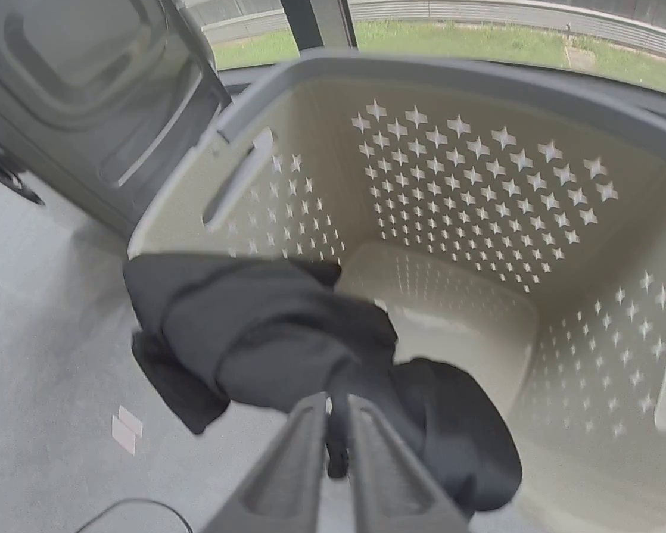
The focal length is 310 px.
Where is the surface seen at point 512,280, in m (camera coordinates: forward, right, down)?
(0.424, 0.265, 0.025)

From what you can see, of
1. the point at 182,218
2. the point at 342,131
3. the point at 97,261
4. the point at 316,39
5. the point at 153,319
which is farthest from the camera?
the point at 97,261

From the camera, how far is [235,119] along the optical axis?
9.54 inches

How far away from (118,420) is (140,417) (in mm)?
69

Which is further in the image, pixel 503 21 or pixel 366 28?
pixel 366 28

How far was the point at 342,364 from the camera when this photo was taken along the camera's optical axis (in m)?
0.182

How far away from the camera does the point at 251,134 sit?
0.864ft

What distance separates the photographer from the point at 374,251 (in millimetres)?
538

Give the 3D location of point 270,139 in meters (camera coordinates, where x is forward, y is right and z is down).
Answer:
(0.284, -0.061, -0.124)

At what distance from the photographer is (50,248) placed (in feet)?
2.741

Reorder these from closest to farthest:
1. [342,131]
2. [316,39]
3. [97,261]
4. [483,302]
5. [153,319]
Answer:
1. [153,319]
2. [342,131]
3. [483,302]
4. [316,39]
5. [97,261]

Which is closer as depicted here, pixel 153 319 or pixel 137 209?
pixel 153 319

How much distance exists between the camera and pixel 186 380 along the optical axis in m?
0.198

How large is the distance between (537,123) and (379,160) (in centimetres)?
18.1

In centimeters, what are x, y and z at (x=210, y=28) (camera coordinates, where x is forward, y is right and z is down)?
(72.9, -37.1, -71.0)

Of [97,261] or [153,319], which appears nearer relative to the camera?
[153,319]

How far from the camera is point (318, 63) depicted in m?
0.250

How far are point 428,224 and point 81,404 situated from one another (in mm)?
834

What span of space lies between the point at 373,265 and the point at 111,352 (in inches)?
24.20

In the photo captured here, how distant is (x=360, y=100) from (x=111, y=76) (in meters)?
0.398

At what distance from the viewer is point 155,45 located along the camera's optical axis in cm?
40.3

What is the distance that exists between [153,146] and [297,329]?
47.1cm

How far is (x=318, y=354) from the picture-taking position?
18.4 cm
